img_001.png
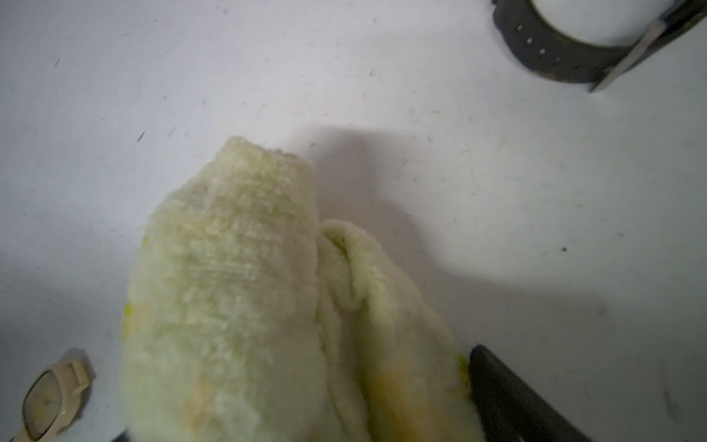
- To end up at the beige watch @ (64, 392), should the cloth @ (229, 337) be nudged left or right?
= left
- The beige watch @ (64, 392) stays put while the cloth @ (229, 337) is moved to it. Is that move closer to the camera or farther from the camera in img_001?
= farther
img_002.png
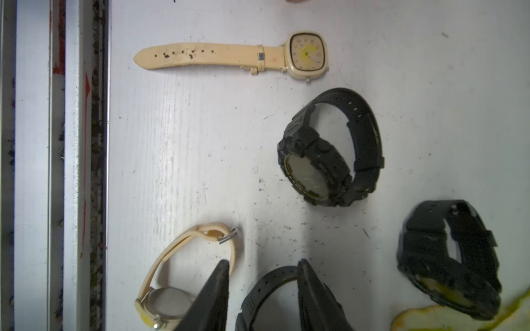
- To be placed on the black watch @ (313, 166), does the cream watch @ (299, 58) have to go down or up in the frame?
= down
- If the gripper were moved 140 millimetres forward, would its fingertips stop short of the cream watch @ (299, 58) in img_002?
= Nope
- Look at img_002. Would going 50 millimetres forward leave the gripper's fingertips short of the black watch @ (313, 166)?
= Nope
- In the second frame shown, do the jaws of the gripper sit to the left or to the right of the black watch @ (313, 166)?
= left
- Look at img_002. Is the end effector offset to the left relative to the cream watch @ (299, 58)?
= Yep
